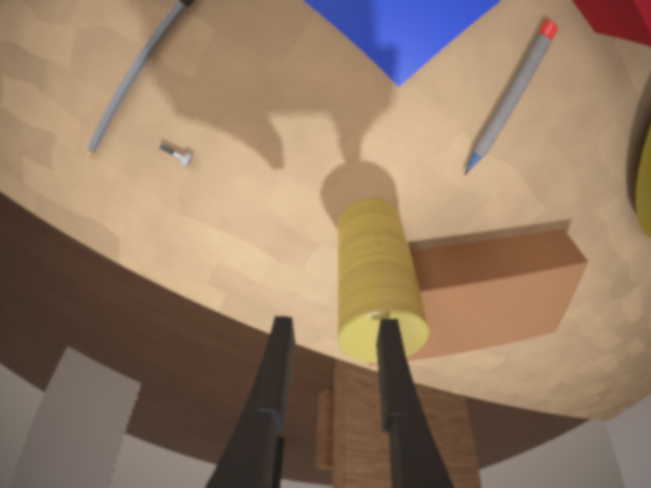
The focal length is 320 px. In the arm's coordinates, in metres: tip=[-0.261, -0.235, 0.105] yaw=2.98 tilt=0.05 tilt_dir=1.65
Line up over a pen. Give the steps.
Pen: pixel (513, 92)
Spot straight below the gripper: (336, 196)
Error right in the image ≈ 0.093 m
Error up in the image ≈ 0.074 m
Image right, in the arm's axes = (cos(yaw), sin(yaw)) = (cos(2.98), sin(2.98)) = (-0.987, 0.161)
Image up, in the arm's axes = (-sin(yaw), cos(yaw)) = (-0.161, -0.987)
Move = error right × image right + error up × image up = 0.093 × (-0.987, 0.161) + 0.074 × (-0.161, -0.987) = (-0.104, -0.058) m
Target = tip + move = (-0.261, -0.235) + (-0.104, -0.058) = (-0.365, -0.293) m
Length of the move = √((-0.104)² + (-0.058)²) = 0.119 m
Already lined up (within 0.02 m)? 0.119 ≥ 0.02, so no
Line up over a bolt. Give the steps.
Bolt: pixel (178, 155)
Spot straight below the gripper: (336, 196)
Error right in the image ≈ -0.092 m
Error up in the image ≈ 0.034 m
Image right, in the arm's axes = (cos(yaw), sin(yaw)) = (cos(2.98), sin(2.98)) = (-0.987, 0.161)
Image up, in the arm's axes = (-sin(yaw), cos(yaw)) = (-0.161, -0.987)
Move = error right × image right + error up × image up = -0.092 × (-0.987, 0.161) + 0.034 × (-0.161, -0.987) = (0.085, -0.048) m
Target = tip + move = (-0.261, -0.235) + (0.085, -0.048) = (-0.176, -0.283) m
Length of the move = √(0.085² + (-0.048)²) = 0.098 m
Already lined up (within 0.02 m)? 0.098 ≥ 0.02, so no
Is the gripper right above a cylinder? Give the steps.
Cylinder: pixel (376, 279)
Spot straight below the gripper: (336, 196)
Error right in the image ≈ 0.017 m
Error up in the image ≈ 0.000 m
Image right, in the arm's axes = (cos(yaw), sin(yaw)) = (cos(2.98), sin(2.98)) = (-0.987, 0.161)
Image up, in the arm's axes = (-sin(yaw), cos(yaw)) = (-0.161, -0.987)
Move = error right × image right + error up × image up = 0.017 × (-0.987, 0.161) + 0.000 × (-0.161, -0.987) = (-0.017, 0.003) m
Target = tip + move = (-0.261, -0.235) + (-0.017, 0.003) = (-0.278, -0.232) m
Length of the move = √((-0.017)² + 0.003²) = 0.017 m
Lined up (within 0.02 m)? 0.017 < 0.02, so yes
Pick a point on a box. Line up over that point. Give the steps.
Box: pixel (495, 290)
Spot straight below the gripper: (336, 196)
Error right in the image ≈ 0.103 m
Error up in the image ≈ -0.042 m
Image right, in the arm's axes = (cos(yaw), sin(yaw)) = (cos(2.98), sin(2.98)) = (-0.987, 0.161)
Image up, in the arm's axes = (-sin(yaw), cos(yaw)) = (-0.161, -0.987)
Move = error right × image right + error up × image up = 0.103 × (-0.987, 0.161) + (-0.042) × (-0.161, -0.987) = (-0.095, 0.058) m
Target = tip + move = (-0.261, -0.235) + (-0.095, 0.058) = (-0.356, -0.177) m
Length of the move = √((-0.095)² + 0.058²) = 0.111 m
Already lined up (within 0.02 m)? 0.111 ≥ 0.02, so no
